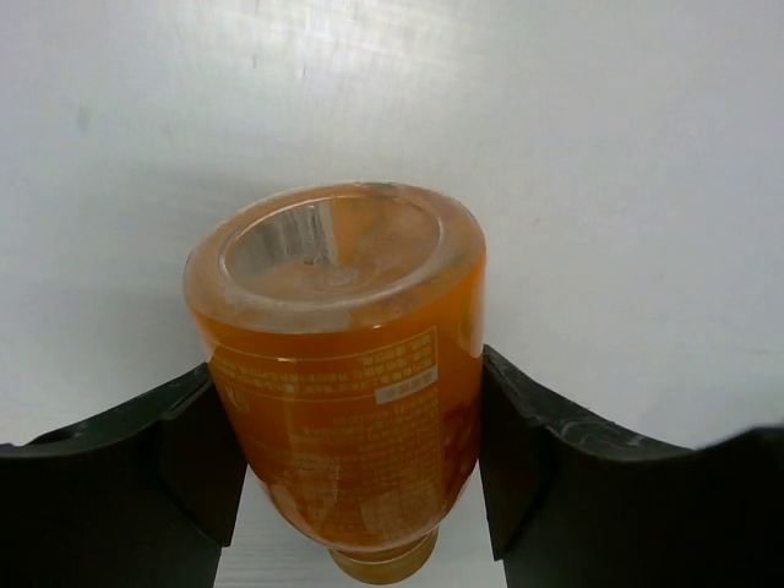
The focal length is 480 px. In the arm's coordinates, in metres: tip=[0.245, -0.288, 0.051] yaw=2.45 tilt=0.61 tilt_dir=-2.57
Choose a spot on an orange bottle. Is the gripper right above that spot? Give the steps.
Orange bottle: at (385, 419)
Where the gripper would land: (365, 352)
Error right in the picture ~ -0.005 m, ignoring height (the point only appears right of the landing spot because of the viewpoint)
Error up in the picture ~ 0.009 m, ignoring height (the point only appears below the landing spot because of the viewpoint)
Picture right, in the arm's axes = (cos(yaw), sin(yaw)) = (cos(2.45), sin(2.45)) = (-0.770, 0.638)
Picture up, in the arm's axes = (-sin(yaw), cos(yaw)) = (-0.638, -0.770)
Move = error right * picture right + error up * picture up = -0.005 * (-0.770, 0.638) + 0.009 * (-0.638, -0.770) = (-0.002, -0.010) m
New position = tip + move = (0.245, -0.288) + (-0.002, -0.010) = (0.243, -0.298) m
Distance to move = sqrt((-0.002)**2 + (-0.010)**2) = 0.010 m
Lined up (within 0.02 m)? 0.010 < 0.02, so yes
